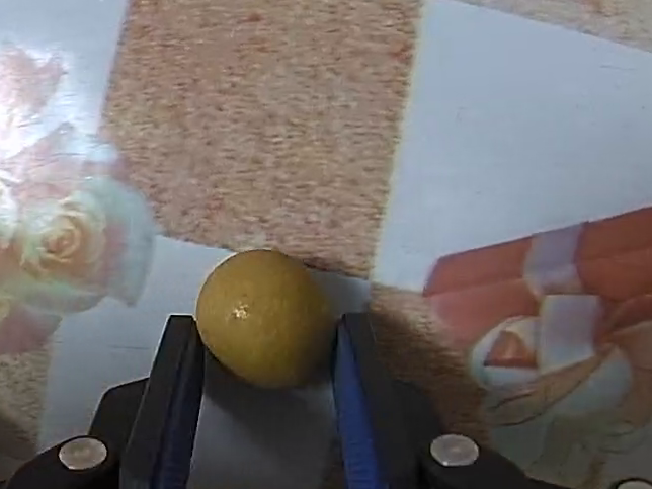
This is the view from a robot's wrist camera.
gripper opening for the round yellow-green fruit near (265, 317) (cm) ... 2.4
depth of the round yellow-green fruit near (265, 317) (cm) ... 10.8
